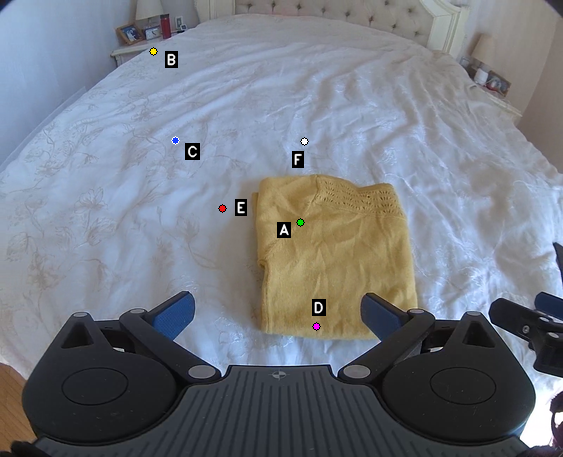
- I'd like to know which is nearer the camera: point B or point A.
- Point A.
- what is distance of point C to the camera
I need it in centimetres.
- ~44.8 cm.
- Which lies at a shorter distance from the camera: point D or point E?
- Point D.
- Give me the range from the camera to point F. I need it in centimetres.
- ~46.8 cm.
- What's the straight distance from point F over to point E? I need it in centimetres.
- ~21.4 cm.
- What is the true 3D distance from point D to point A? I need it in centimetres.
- ~13.4 cm.
